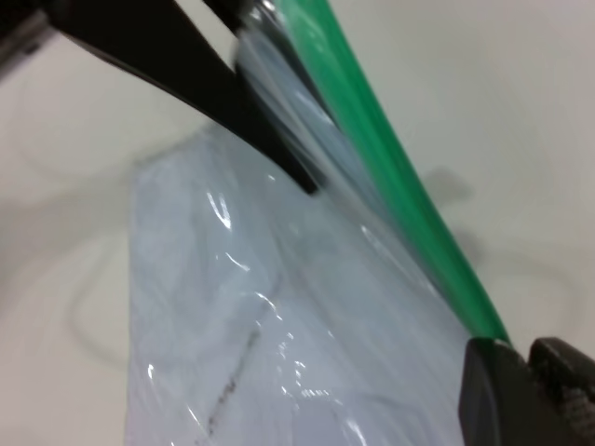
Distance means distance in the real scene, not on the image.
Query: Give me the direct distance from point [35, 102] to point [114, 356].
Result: 24.3 cm
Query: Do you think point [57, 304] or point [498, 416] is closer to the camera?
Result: point [498, 416]
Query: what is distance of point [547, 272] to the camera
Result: 25.1 cm
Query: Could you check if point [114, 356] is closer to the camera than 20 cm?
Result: no
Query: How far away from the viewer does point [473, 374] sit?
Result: 11.2 cm
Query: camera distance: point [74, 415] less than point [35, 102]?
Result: yes
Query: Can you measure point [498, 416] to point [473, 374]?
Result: 2.1 cm
